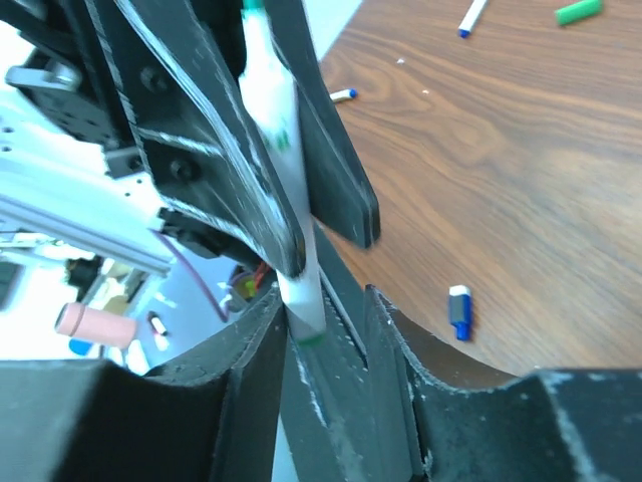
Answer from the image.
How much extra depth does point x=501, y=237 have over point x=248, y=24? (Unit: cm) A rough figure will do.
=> 20 cm.
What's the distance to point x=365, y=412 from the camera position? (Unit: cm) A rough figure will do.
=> 32 cm.
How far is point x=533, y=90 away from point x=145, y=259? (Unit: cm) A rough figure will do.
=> 72 cm.
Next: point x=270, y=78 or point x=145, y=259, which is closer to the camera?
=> Point x=270, y=78.
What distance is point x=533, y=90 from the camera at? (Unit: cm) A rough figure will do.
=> 33 cm.
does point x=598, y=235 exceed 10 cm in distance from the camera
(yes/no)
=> Yes.
